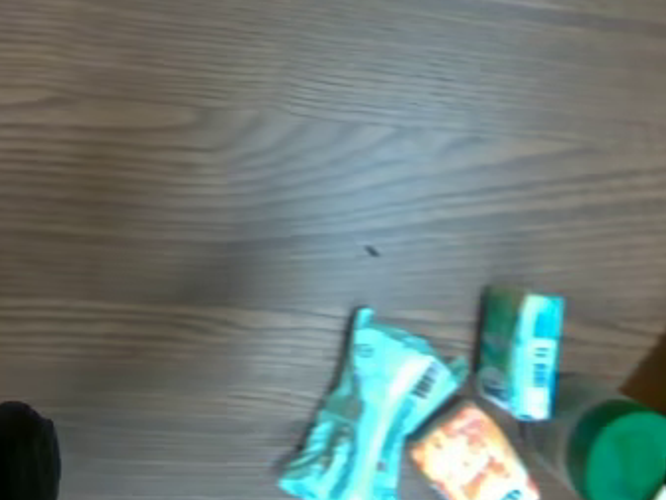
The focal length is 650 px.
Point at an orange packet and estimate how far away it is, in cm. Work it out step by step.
Location: (465, 457)
Opposite edges: (442, 495), (510, 444)
Apparent size = √((510 - 442)² + (495 - 444)²) = 85 px
Actual size ≈ 5.3 cm
Distance = focal length · actual size / apparent size = 650 · 5.3 / 85 = 40.5 cm
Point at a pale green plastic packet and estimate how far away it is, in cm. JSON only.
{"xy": [400, 380], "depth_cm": 39.2}
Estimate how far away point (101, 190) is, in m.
0.391
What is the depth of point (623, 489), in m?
0.355
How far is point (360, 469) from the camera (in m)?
0.379
